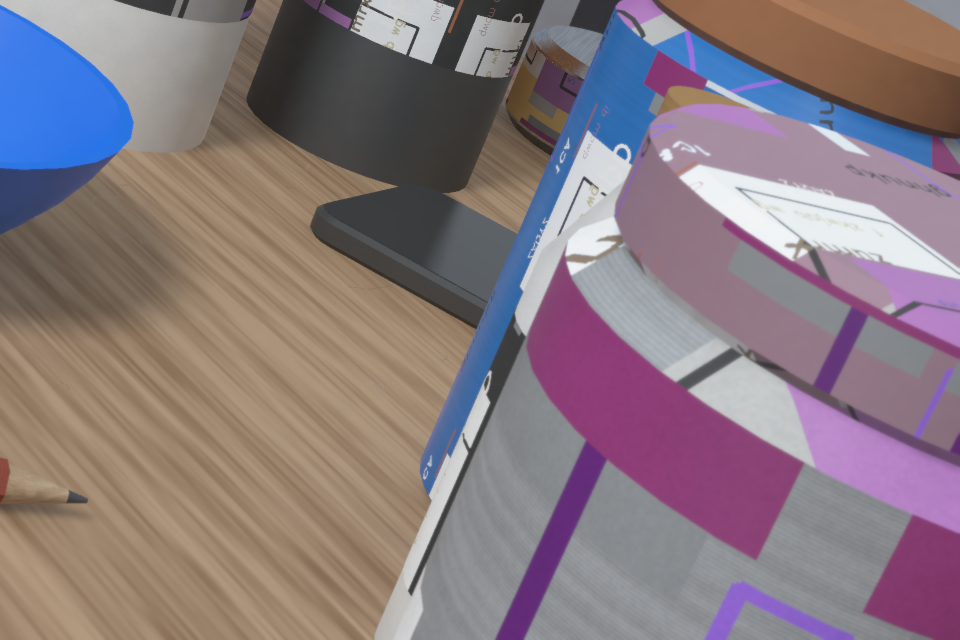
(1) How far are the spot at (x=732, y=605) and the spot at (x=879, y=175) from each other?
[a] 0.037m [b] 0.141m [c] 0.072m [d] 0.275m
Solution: c
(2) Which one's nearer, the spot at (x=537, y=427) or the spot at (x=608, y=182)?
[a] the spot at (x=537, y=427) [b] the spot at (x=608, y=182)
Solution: a
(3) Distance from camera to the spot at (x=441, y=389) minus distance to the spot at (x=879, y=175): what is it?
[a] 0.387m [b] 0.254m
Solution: b
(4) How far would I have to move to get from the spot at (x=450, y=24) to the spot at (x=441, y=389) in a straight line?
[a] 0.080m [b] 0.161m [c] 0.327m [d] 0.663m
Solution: b
